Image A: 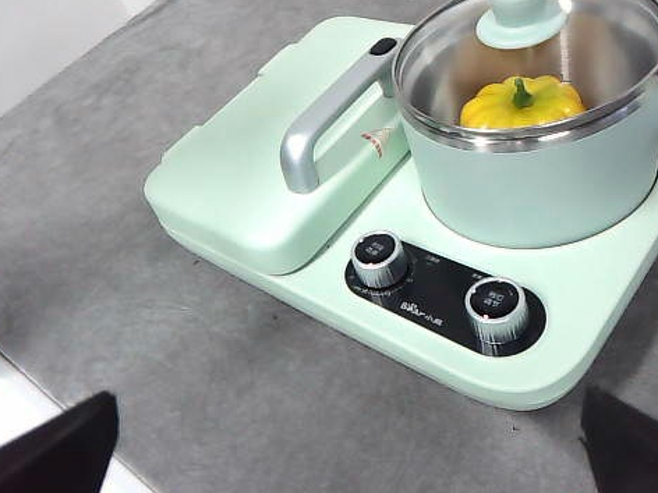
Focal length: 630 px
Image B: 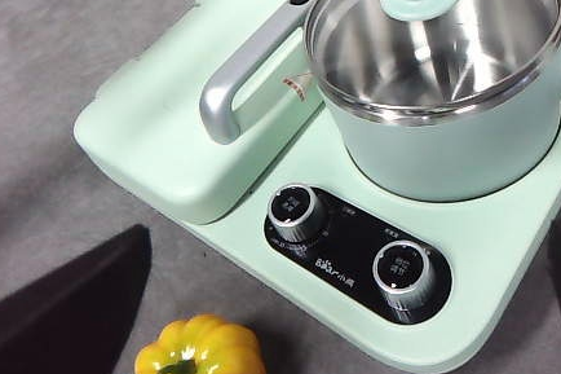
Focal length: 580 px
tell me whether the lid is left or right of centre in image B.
Right
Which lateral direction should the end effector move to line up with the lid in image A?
Right
